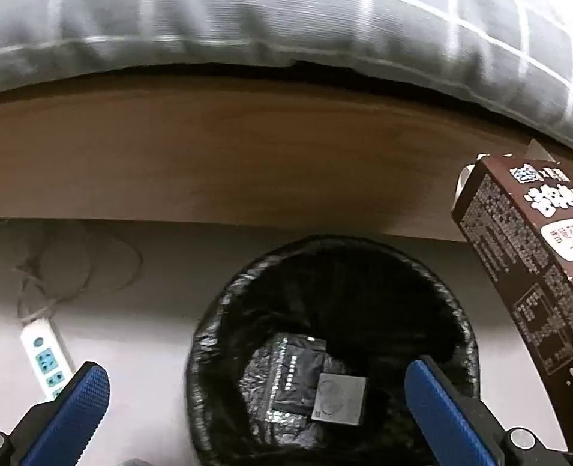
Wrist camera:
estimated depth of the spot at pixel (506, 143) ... 233 millimetres
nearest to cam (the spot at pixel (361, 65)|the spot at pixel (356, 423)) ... the spot at pixel (361, 65)
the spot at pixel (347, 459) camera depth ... 389 millimetres
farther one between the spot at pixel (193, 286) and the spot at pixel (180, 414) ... the spot at pixel (193, 286)
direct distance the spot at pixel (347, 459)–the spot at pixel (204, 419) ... 228 millimetres
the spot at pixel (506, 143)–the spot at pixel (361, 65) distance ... 144 millimetres
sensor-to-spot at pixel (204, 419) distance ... 266 millimetres
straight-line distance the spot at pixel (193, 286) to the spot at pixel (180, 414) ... 203 millimetres
